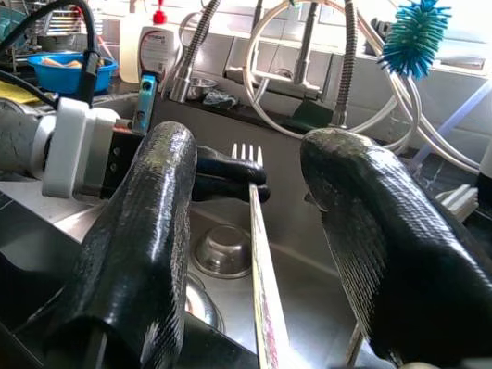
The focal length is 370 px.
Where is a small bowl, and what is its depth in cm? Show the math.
Position in the image: (223, 250)
Edges: (222, 225), (222, 277)
Size in pixels = 277 - 225 = 52 px
True size ≈ 9.4 cm
Distance = focal length * true size / size in pixels = 370 * 9.4 / 52 = 66.9 cm
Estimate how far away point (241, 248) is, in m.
0.64
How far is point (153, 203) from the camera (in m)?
0.06
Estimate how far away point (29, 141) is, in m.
0.24
